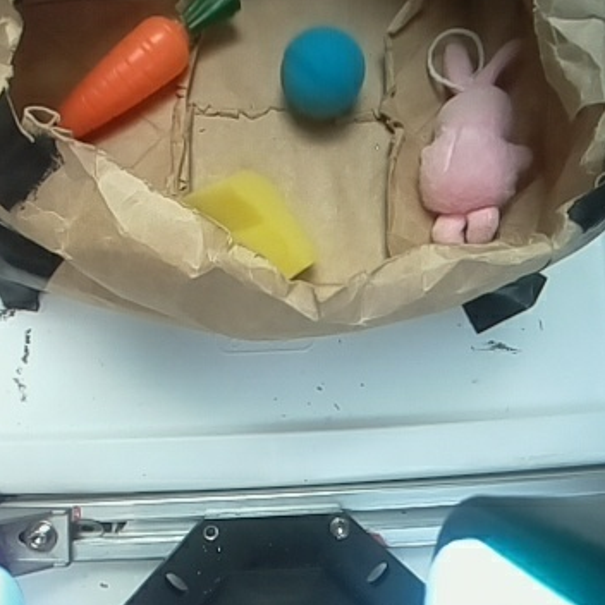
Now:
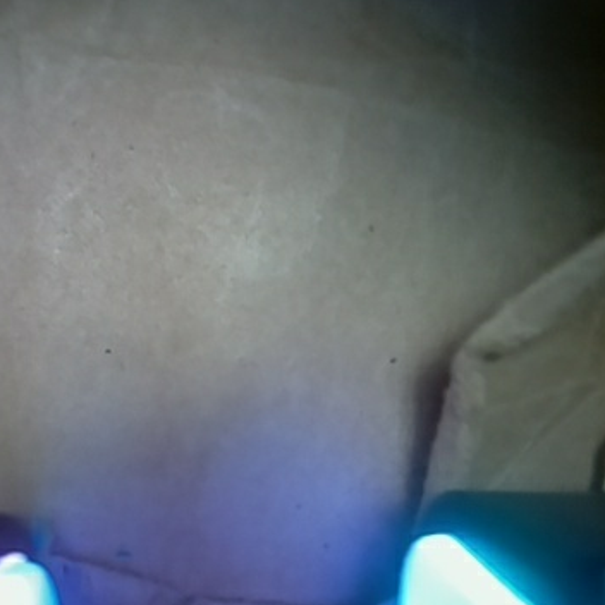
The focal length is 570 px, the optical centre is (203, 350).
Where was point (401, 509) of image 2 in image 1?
[383, 86]
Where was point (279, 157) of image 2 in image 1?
[336, 14]
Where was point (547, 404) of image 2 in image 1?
[411, 51]
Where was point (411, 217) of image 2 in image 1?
[371, 20]
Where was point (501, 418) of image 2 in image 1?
[400, 56]
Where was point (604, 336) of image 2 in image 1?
[422, 33]
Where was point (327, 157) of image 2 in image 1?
[347, 11]
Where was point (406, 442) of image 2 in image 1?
[381, 71]
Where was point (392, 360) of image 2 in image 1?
[373, 53]
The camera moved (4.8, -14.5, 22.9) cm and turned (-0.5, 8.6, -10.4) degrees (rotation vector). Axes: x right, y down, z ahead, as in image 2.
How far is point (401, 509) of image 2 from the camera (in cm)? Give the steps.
Match in image 1: (383, 86)
Lens distortion: small
Without the rotation = (383, 86) rotated by (0.5, -8.6, 10.4) degrees = (336, 119)
Disparity in y = 119 - 509 = -390 px
Pixels from centre = 119 - 350 = -231 px
Depth = (focal length * move down - pixels from centre * move ahead) / disparity = (570 * (-14.5) - (-231) * 22.9) / (-390) = (-8265 - (-5289.9)) / (-390) = -2975.1 / (-390) = 7.6 cm
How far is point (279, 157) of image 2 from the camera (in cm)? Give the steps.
Match in image 1: (336, 14)
Lens distortion: too large to triangulate
Depth: about 7.1 cm
